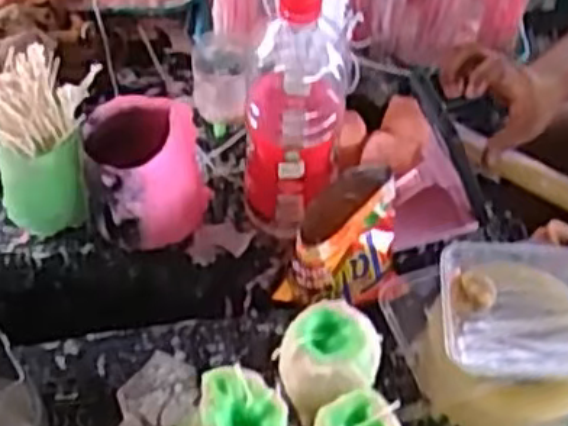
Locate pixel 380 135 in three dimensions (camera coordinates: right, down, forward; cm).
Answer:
(8.6, -6.9, 81.0)

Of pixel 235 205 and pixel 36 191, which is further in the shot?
pixel 235 205

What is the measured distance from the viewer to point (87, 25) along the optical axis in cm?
89.4

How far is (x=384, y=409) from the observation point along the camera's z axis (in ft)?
2.072

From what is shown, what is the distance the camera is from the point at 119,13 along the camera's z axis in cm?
93.3

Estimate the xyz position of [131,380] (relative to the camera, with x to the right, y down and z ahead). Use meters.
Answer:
(-0.119, 0.130, 0.716)

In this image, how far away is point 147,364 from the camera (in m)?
0.721

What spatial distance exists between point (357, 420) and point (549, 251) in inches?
8.63

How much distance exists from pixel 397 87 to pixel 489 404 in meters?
0.321

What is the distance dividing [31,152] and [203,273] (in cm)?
17.6

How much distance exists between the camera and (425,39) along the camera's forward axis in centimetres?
92.1

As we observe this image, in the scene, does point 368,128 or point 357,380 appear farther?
point 368,128

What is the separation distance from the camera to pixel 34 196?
76.0 centimetres

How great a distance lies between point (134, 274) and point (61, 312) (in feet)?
0.229

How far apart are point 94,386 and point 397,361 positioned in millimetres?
239

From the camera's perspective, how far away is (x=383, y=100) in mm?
848

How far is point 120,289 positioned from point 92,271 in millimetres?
29

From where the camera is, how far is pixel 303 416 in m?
0.679

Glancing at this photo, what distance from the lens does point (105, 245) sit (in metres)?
0.789

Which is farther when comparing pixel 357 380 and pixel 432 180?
pixel 432 180

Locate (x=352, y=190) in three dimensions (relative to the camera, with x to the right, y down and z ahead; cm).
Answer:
(5.6, -1.8, 73.8)

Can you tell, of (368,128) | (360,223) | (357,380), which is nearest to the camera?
(357,380)

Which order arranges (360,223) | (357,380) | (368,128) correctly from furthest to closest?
(368,128) > (360,223) > (357,380)
